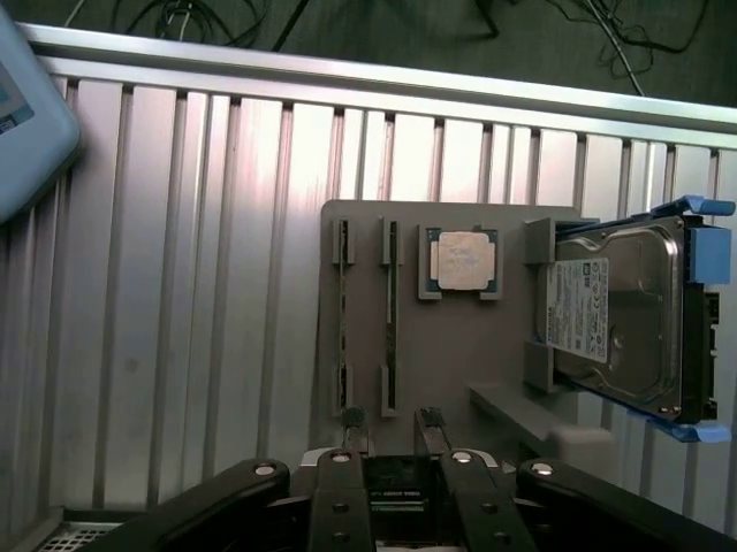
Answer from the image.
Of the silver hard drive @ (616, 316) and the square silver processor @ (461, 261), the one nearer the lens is the silver hard drive.
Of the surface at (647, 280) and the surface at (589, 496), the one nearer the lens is the surface at (589, 496).
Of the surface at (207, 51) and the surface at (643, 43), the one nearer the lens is the surface at (207, 51).
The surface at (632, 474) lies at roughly 0.376 metres from the camera.
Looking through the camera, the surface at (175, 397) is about 0.341 metres away.
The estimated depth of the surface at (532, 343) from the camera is 0.345 metres.
